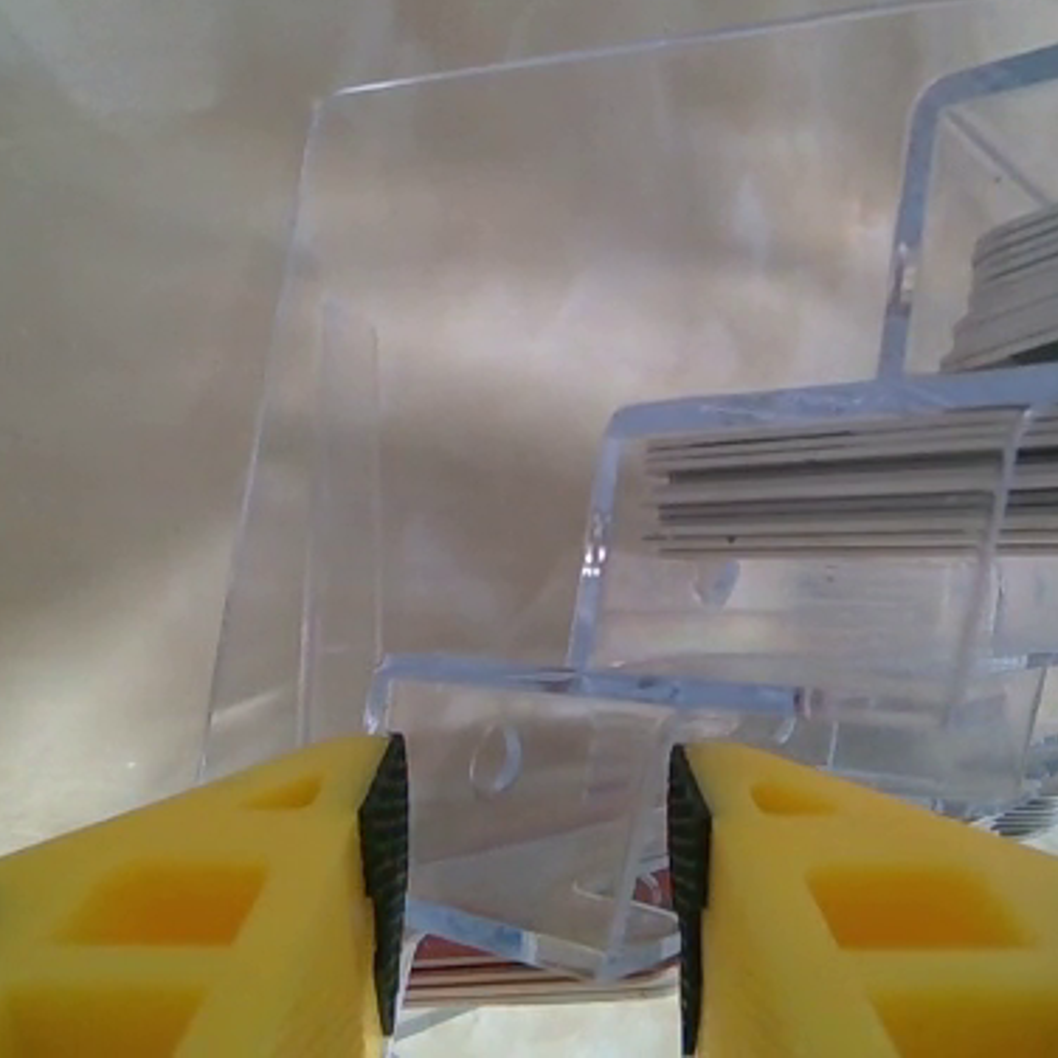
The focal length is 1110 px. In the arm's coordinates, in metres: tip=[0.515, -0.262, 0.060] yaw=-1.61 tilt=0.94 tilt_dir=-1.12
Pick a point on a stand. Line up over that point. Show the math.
Stand: at (547, 792)
Going straight down, the gripper lands at: (451, 765)
Offset right in the picture ≈ 0.006 m
Offset up in the picture ≈ -0.003 m
Picture right, in the arm's axes = (cos(yaw), sin(yaw)) = (cos(-1.61), sin(-1.61)) = (-0.039, -0.999)
Picture up, in the arm's axes = (-sin(yaw), cos(yaw)) = (0.999, -0.039)
Move = offset right · picture right + offset up · picture up = 0.006 · (-0.039, -0.999) + (-0.003) · (0.999, -0.039) = (-0.003, -0.006) m
New position = tip + move = (0.515, -0.262) + (-0.003, -0.006) = (0.512, -0.268) m
Length of the move = √((-0.003)² + (-0.006)²) = 0.007 m
Lined up already (within 0.02 m)? 0.007 < 0.02, so yes
